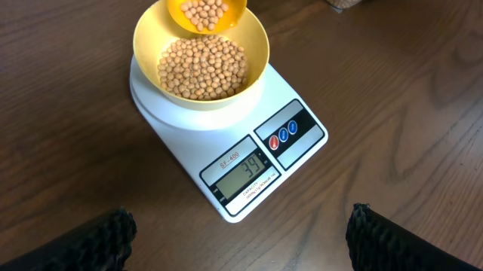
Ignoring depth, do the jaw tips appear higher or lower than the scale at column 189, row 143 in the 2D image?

Lower

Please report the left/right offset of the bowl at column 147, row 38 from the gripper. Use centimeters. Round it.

9 centimeters left

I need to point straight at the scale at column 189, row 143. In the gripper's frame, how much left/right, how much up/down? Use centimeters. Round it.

5 centimeters left and 4 centimeters down

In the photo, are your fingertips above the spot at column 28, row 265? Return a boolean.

True

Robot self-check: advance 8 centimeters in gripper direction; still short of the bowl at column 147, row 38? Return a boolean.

True

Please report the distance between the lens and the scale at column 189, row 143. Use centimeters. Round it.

25 centimeters

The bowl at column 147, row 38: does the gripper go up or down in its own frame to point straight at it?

Up

